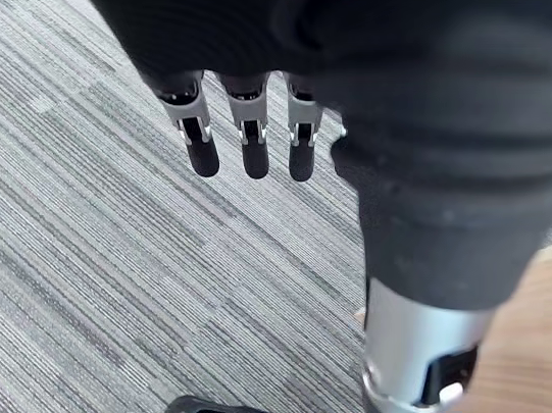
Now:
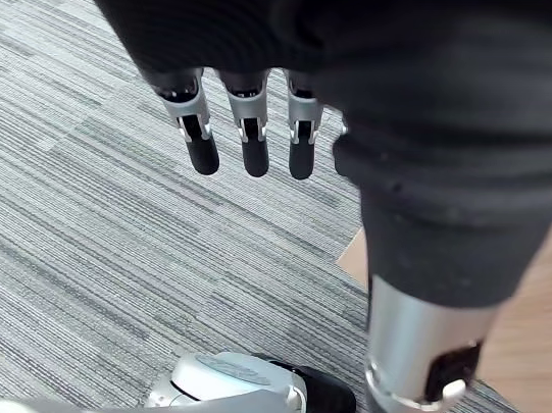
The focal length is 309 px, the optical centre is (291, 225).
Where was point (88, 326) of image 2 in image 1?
[53, 339]
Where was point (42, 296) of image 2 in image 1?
[3, 291]
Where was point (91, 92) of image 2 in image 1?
[106, 54]
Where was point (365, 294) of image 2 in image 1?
hidden
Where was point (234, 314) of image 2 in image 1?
[228, 351]
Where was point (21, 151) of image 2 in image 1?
[10, 107]
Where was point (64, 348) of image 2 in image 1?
[19, 360]
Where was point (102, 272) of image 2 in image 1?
[81, 274]
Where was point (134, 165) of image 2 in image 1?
[141, 151]
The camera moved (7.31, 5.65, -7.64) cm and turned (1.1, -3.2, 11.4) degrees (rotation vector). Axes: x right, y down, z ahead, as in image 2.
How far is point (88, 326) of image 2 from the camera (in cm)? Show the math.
Same point in image 1: (53, 339)
Lens distortion: small
Corrected for the turn = (53, 339) rotated by (-1.1, 3.2, -11.4) degrees = (104, 383)
Parallax in y = 383 - 326 = 57 px
Pixels from centre = 383 - 225 = 158 px
Depth = (focal length * move down - pixels from centre * move ahead) / parallax = (309 * 5.65 - 158 * (-7.64)) / 57 = (1745.85 - (-1207.12)) / 57 = 2952.97 / 57 = 51.8 cm
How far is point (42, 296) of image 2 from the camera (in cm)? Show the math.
Same point in image 1: (3, 291)
Lens distortion: small
Corrected for the turn = (3, 291) rotated by (-1.1, 3.2, -11.4) degrees = (50, 346)
Parallax in y = 346 - 296 = 50 px
Pixels from centre = 346 - 225 = 121 px
Depth = (focal length * move down - pixels from centre * move ahead) / parallax = (309 * 5.65 - 121 * (-7.64)) / 50 = (1745.85 - (-924.44)) / 50 = 2670.29 / 50 = 53.4 cm
